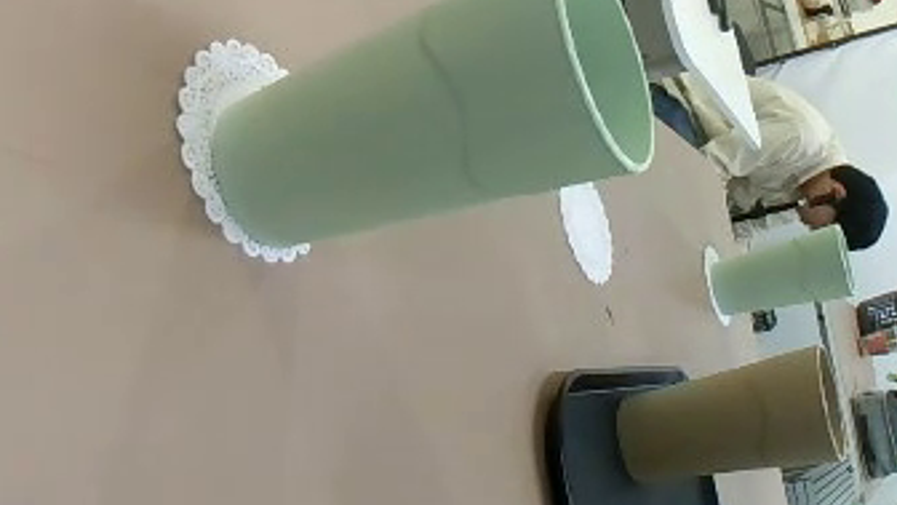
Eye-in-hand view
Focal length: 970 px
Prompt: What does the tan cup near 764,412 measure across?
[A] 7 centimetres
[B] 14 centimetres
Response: [A]

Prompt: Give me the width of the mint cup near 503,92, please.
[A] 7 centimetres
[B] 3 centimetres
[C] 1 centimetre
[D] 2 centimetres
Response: [A]

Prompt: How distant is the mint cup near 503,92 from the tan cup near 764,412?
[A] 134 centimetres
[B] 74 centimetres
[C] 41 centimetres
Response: [C]

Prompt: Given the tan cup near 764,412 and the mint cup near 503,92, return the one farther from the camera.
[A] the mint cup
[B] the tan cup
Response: [B]

